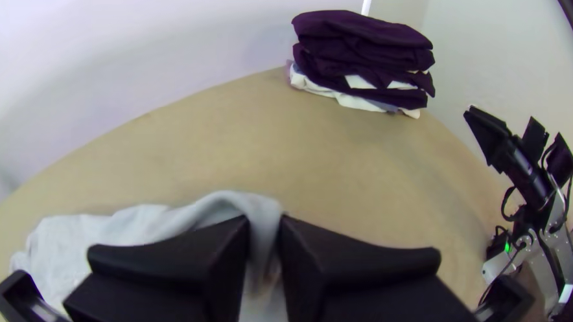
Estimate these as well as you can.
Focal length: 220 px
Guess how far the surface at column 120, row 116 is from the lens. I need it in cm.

42.0 cm

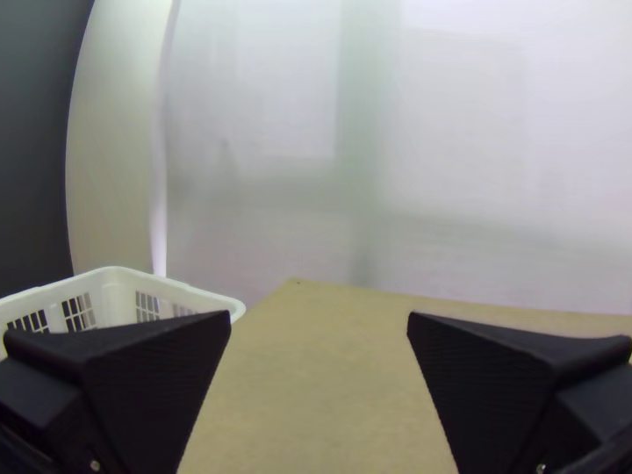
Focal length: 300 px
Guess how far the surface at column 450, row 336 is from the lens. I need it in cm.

7.8 cm

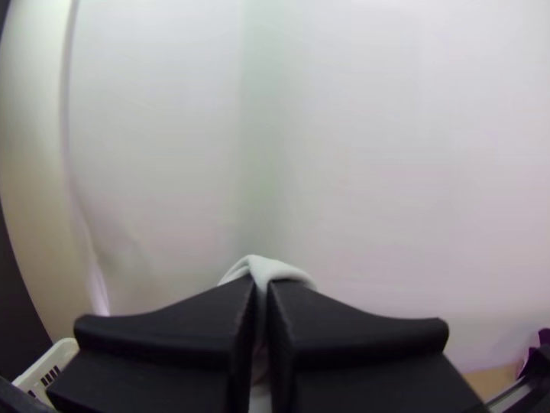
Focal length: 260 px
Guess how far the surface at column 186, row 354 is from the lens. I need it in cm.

3.7 cm

